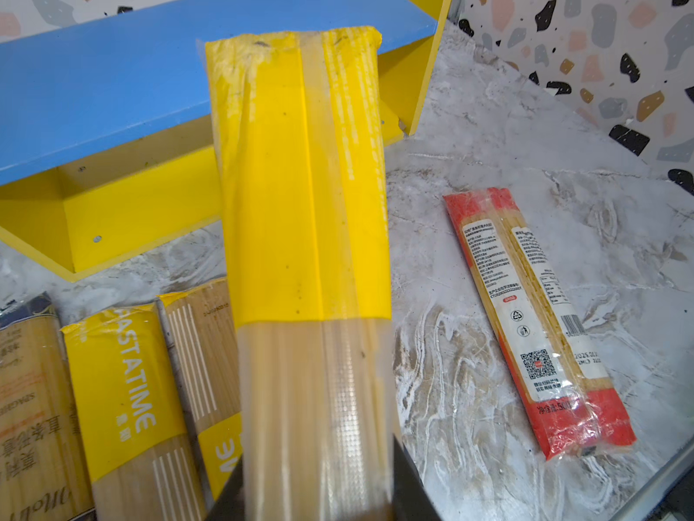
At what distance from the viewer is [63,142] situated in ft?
0.789

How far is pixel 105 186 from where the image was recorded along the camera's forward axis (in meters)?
0.387

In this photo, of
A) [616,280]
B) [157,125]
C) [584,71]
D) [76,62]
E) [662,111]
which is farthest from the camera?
[584,71]

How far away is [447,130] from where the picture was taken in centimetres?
49.0

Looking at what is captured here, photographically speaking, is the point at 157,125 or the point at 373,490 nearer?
the point at 373,490

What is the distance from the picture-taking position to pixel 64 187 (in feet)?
1.252

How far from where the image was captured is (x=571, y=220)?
414 millimetres

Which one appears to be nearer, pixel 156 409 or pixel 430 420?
pixel 156 409

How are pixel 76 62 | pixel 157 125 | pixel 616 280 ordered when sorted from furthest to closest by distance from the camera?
pixel 616 280
pixel 76 62
pixel 157 125

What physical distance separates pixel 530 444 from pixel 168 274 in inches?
16.65

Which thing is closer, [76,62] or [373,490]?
[373,490]

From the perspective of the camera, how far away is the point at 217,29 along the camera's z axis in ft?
1.098

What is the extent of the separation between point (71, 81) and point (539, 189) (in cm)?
56.7

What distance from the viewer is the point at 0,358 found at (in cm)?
26.1

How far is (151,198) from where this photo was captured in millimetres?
383

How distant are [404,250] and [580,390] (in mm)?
212

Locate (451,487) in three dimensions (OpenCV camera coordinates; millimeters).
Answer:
(94, 191, 262)

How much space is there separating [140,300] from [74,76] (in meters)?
0.222

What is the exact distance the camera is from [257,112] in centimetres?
8.0

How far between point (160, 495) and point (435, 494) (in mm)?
232

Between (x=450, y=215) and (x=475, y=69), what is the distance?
345 millimetres

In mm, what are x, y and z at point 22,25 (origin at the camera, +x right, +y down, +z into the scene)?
(-423, -286, 369)

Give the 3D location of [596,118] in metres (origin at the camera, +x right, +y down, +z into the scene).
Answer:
(0.440, -0.234, 0.563)
